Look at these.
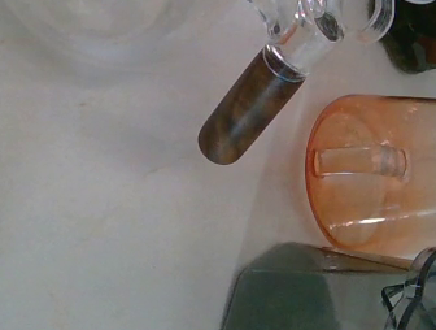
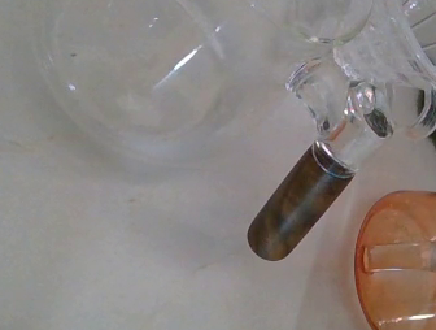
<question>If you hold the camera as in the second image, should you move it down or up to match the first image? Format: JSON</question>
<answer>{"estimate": "down"}</answer>
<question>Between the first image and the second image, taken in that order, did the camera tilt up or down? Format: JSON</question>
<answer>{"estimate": "up"}</answer>
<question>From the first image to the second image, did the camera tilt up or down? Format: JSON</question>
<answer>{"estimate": "up"}</answer>
